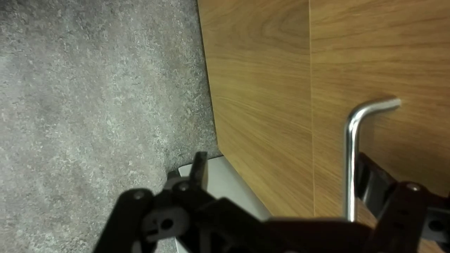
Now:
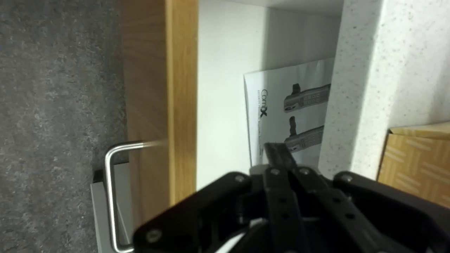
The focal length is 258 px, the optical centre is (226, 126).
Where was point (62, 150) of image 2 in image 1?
[135, 154]
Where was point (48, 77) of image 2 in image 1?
[114, 82]
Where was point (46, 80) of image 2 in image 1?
[112, 85]
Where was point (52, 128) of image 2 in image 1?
[123, 132]
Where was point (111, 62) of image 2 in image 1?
[171, 57]
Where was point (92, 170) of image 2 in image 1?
[166, 172]
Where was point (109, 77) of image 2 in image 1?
[170, 73]
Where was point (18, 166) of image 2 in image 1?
[99, 172]
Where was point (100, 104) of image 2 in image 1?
[165, 103]
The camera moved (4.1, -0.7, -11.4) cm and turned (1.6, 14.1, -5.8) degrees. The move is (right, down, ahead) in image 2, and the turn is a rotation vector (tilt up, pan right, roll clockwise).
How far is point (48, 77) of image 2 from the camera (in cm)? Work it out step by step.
In image 1: (114, 82)
Lens distortion: small
Without the rotation = (114, 82) rotated by (-1.6, -14.1, 5.8) degrees = (34, 67)
Disparity in x = 34 - 48 = -14 px
Pixels from centre = 34 - 226 = -192 px
Depth = (focal length * move right - pixels from centre * move ahead) / disparity = (258 * 4.1 - (-192) * (-11.4)) / (-14) = (1057.8 - 2188.8) / (-14) = -1131 / (-14) = 80.8 cm
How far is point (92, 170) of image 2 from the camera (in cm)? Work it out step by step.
In image 1: (166, 172)
Lens distortion: small
Without the rotation = (166, 172) rotated by (-1.6, -14.1, 5.8) degrees = (88, 174)
Disparity in x = 88 - 92 = -4 px, too small to triangulate
Depth by eye ~ 96.3 cm
